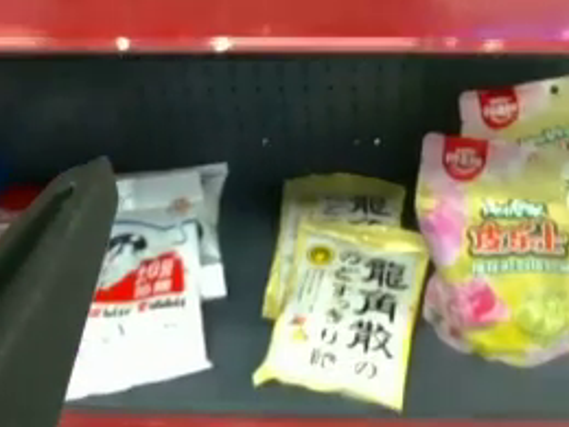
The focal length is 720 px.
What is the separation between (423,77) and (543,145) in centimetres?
18.1

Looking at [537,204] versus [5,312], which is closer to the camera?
[5,312]

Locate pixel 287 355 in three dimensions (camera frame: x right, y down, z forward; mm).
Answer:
(4, 127, 644)

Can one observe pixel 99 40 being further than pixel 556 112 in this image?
No

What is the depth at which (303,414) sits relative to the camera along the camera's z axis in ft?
2.05

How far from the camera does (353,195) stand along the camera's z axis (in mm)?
780

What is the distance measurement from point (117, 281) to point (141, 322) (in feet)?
0.16

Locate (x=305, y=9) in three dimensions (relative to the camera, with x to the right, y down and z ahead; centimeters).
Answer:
(1.0, -9.1, 32.1)

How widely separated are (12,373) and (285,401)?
0.57 m

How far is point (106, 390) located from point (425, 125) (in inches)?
16.14

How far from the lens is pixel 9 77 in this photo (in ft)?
2.50

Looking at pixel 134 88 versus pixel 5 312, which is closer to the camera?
pixel 5 312

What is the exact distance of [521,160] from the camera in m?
0.56

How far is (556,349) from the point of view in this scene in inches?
25.20

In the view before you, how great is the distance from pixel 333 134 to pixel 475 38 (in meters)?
0.46

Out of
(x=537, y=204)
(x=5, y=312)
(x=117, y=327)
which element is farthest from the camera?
(x=117, y=327)

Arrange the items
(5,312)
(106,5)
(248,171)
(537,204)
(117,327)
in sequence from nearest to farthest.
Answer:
(5,312) < (106,5) < (537,204) < (117,327) < (248,171)

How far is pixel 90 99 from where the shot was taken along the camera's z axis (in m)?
0.78

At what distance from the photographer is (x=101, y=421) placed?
644mm

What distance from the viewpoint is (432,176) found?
0.58m

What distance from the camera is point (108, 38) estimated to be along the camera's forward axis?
0.34 m

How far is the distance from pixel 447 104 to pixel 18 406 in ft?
2.26

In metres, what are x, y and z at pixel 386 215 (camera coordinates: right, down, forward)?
(0.109, 0.003, 0.754)
